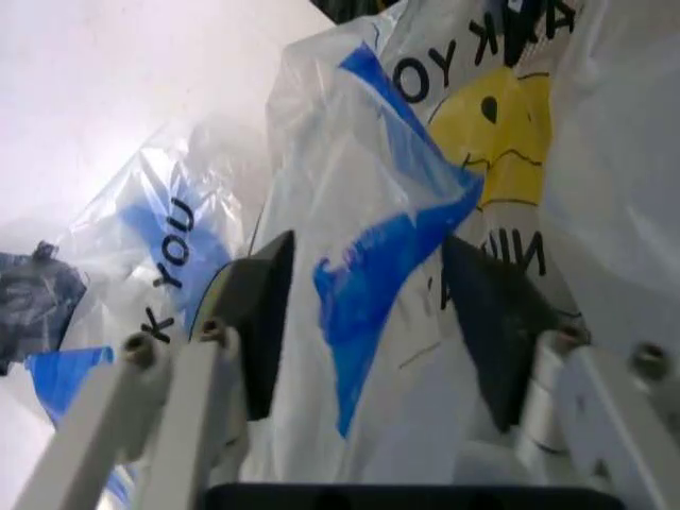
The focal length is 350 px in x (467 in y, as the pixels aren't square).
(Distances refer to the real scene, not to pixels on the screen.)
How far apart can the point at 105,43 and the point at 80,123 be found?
0.290 ft

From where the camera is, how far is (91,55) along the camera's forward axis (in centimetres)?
38.4

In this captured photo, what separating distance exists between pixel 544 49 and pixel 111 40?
1.467 feet

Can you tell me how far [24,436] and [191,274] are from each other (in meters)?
0.160

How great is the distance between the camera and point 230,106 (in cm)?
47.2

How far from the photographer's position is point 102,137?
1.213ft

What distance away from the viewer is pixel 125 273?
326mm

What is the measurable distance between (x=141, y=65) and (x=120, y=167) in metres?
0.109

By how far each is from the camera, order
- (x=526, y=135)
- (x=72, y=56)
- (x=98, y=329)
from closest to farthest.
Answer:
(x=526, y=135)
(x=98, y=329)
(x=72, y=56)

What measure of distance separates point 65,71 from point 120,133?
0.224 feet

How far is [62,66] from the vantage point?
36.4cm

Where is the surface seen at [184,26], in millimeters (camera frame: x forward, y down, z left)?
(461, -235, 209)

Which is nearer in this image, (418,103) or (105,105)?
(418,103)

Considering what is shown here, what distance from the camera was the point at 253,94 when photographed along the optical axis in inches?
19.67

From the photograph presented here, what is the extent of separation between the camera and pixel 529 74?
0.755 feet

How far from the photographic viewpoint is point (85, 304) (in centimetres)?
28.9

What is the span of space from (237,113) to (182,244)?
0.186m

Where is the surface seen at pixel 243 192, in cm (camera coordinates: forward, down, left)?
(40.1, -5.7, 11.1)

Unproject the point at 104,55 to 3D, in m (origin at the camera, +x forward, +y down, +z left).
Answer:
(0.391, -0.174, 0.269)

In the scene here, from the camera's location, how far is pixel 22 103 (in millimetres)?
336

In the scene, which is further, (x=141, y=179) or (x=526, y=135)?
(x=141, y=179)

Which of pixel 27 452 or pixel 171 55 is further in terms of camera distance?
pixel 171 55

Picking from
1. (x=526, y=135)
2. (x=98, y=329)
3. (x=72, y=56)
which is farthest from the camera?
(x=72, y=56)
